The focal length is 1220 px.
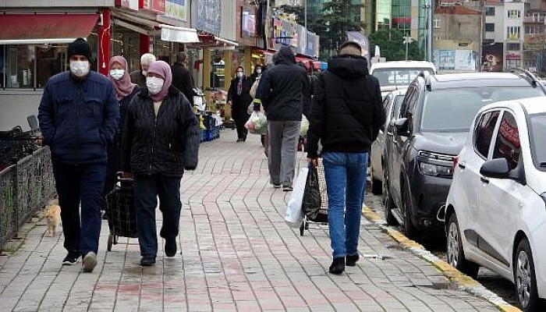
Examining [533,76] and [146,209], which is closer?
[146,209]

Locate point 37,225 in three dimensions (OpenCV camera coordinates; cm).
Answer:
(-245, 73, 1267)

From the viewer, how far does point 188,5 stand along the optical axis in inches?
1273

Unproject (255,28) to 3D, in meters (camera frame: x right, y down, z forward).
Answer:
(-0.68, -4.97, 47.44)

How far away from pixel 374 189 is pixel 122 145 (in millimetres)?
10110

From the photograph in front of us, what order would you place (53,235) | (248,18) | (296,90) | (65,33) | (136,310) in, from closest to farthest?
(136,310)
(53,235)
(296,90)
(65,33)
(248,18)

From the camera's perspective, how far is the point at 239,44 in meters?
43.8

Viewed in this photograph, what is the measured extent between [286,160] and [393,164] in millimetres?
2506

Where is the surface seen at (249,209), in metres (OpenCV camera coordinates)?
(-0.28, 0.64, 14.50)

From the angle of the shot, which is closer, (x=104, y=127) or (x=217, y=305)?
(x=217, y=305)

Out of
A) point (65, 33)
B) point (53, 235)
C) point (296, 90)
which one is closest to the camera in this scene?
point (53, 235)

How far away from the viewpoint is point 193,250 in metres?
11.0

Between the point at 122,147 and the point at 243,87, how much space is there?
772 inches

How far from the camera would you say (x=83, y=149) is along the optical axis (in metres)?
9.45

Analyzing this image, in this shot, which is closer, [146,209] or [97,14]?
[146,209]

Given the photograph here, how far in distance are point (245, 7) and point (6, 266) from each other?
3452 centimetres

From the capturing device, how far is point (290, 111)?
16.6 metres

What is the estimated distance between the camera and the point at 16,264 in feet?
32.8

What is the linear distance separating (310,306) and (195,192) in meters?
8.62

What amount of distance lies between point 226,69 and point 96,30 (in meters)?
21.2

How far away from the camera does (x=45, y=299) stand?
8273mm

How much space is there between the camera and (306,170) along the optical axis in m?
10.5

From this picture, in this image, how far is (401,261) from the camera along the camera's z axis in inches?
414
